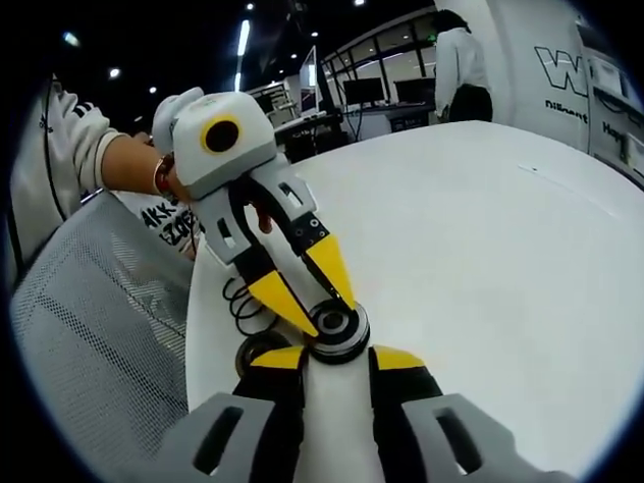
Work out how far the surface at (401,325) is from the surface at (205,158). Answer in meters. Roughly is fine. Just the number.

0.17

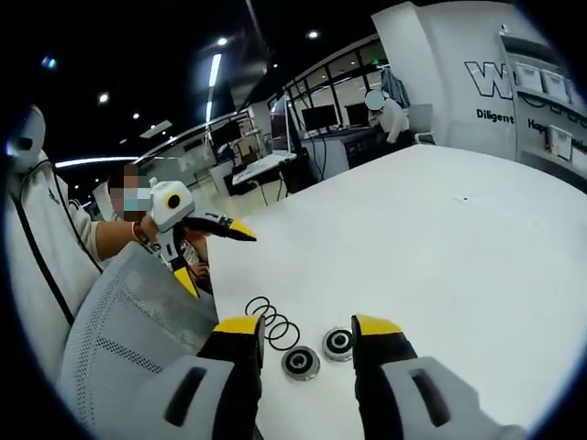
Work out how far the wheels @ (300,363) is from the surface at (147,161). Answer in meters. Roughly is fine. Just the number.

5.96

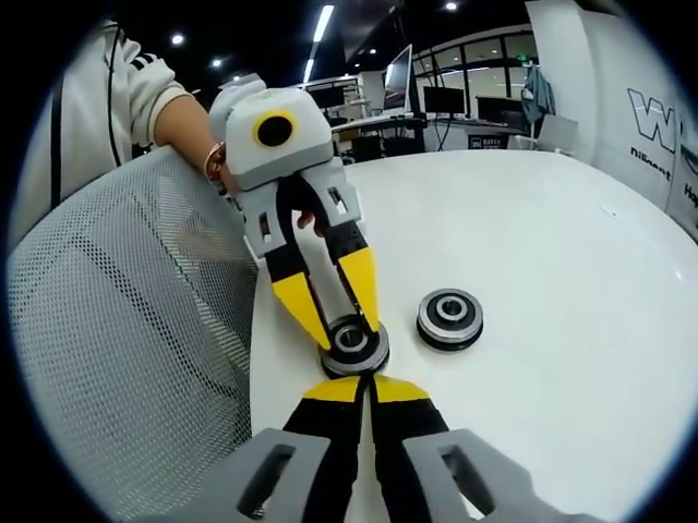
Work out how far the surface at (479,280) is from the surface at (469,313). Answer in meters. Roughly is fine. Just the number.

0.06

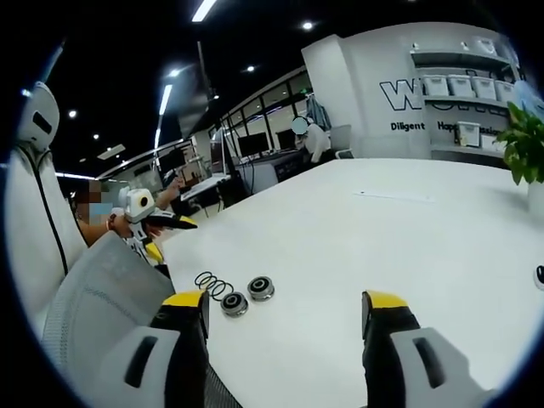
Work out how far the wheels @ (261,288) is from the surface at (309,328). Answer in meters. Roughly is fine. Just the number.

0.10

